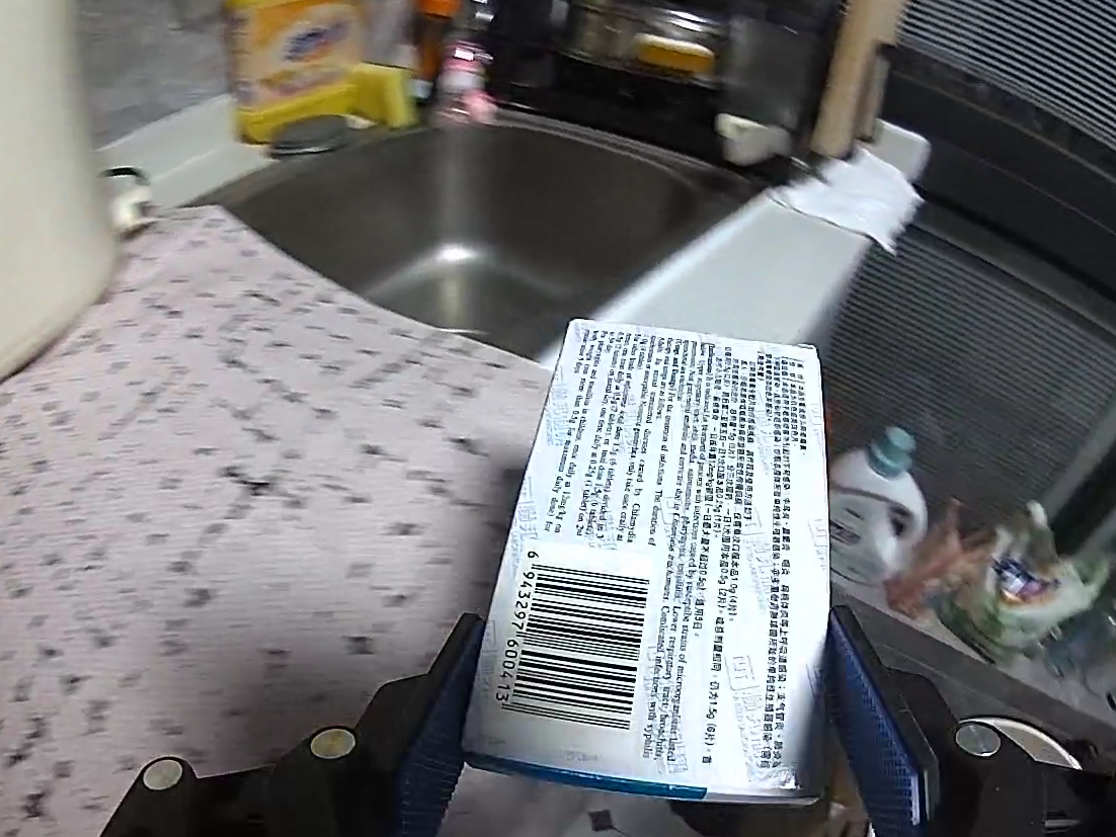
- real distance the white carton box at pixel (x=663, y=562) to the patterned tabletop at pixel (x=125, y=524): 8.9 inches
- point-to-point distance the steel sink at pixel (x=472, y=220)–the yellow detergent jug at pixel (x=297, y=37): 10.6 inches
- the patterned tabletop at pixel (x=125, y=524)/the white carton box at pixel (x=663, y=562) farther from lens: the patterned tabletop
- width of the white carton box at pixel (x=663, y=562) in scene: 2.5 inches
